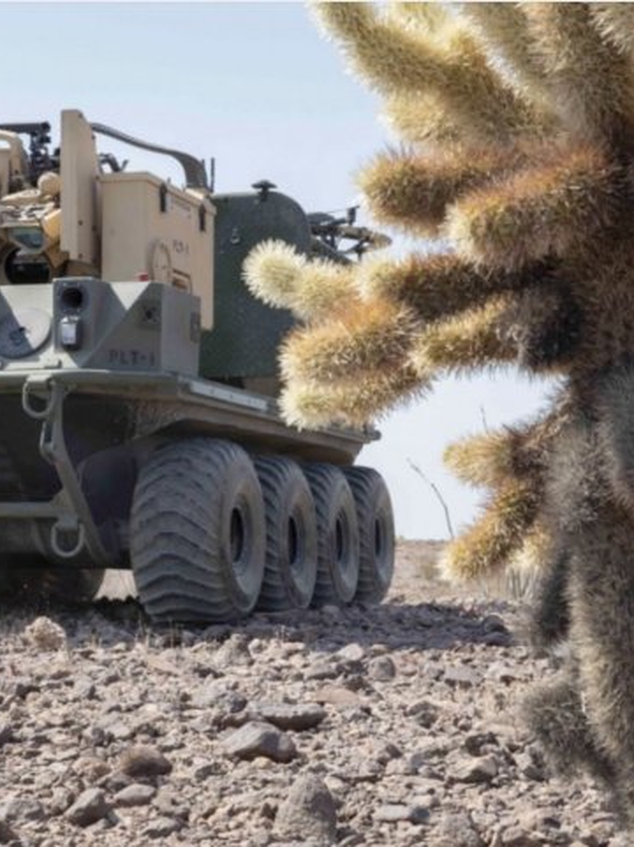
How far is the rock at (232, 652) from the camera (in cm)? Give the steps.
Endpoints: (213, 656), (251, 656)
Real span ≈ 17.3 cm
Apparent span = 251 - 213 = 38 px
Focal length ≈ 1870 px
Depth = focal length · real span / apparent span = 1870 · 17.3 / 38 = 851.3 cm
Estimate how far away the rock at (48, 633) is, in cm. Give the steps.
Endpoints: (24, 633), (66, 633)
Real span ≈ 20.4 cm
Apparent span = 66 - 24 = 42 px
Depth = focal length · real span / apparent span = 1870 · 20.4 / 42 = 908.3 cm
